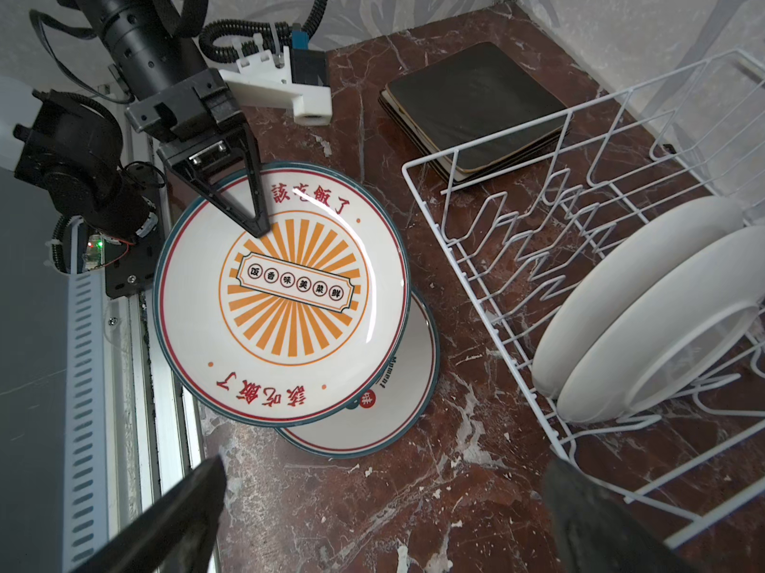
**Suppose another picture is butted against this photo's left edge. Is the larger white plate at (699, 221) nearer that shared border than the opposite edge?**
no

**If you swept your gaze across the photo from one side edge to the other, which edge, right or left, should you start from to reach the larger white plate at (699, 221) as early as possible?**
right

